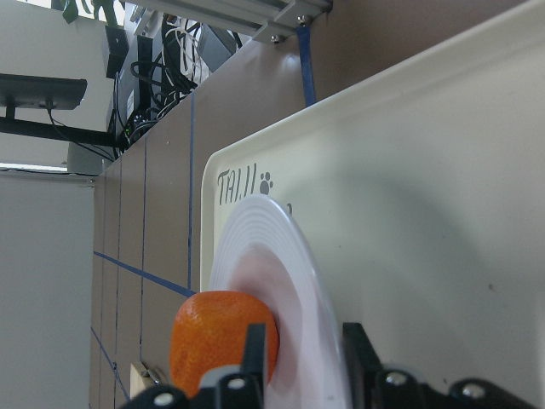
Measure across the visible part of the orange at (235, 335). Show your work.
Real size ≈ 6.1 cm
Endpoints: (170, 350), (276, 327)
Size in pixels = √((276 − 170)² + (350 − 327)²) = 108 px
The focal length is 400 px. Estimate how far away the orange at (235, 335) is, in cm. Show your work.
Depth = focal length × real size / size in pixels = 400 × 6.1 / 108 = 22.6 cm
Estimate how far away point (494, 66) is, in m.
0.154
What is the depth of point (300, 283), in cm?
18.3
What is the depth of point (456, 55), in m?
0.165
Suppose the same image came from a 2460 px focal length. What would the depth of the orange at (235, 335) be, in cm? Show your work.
Depth = focal length × real size / size in pixels = 2460 × 6.1 / 108 = 138.9 cm
